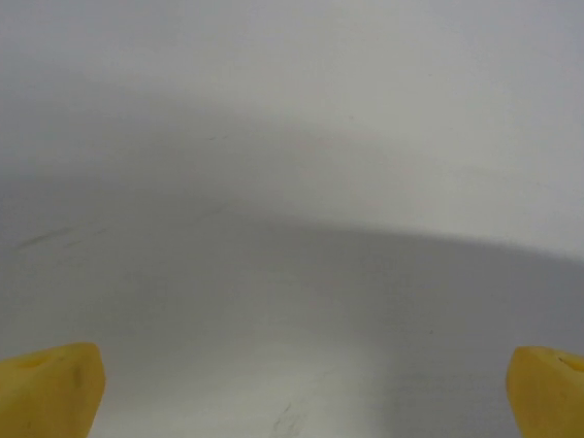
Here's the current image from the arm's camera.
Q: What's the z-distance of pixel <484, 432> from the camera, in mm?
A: About 171 mm.
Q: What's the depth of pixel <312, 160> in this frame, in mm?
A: Pixel <312, 160> sits about 166 mm away.
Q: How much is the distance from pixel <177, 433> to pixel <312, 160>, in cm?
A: About 10.8 cm.
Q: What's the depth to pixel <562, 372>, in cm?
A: Roughly 7.4 cm from the viewpoint.
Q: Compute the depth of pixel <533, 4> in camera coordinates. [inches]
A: It's 10.6 in away.
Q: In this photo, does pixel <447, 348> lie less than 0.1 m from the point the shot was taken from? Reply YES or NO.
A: NO
